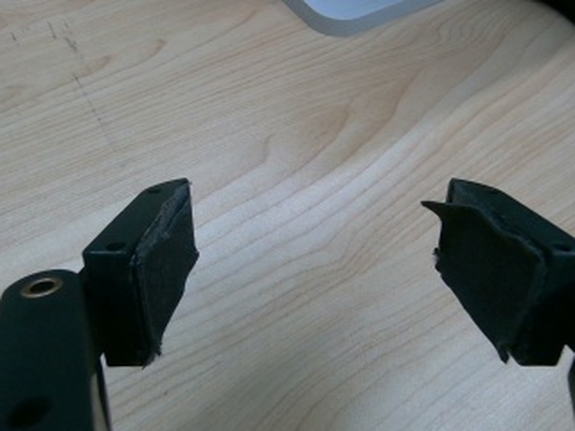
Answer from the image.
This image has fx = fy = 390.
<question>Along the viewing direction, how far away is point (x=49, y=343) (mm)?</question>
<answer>59 millimeters</answer>
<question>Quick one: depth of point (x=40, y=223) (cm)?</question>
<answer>17.0 centimeters</answer>
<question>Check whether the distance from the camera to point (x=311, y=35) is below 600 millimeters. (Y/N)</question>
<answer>Y</answer>
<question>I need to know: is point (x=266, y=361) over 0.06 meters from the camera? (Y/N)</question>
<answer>Y</answer>
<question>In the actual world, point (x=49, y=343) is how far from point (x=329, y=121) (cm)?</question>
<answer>17.9 centimeters</answer>
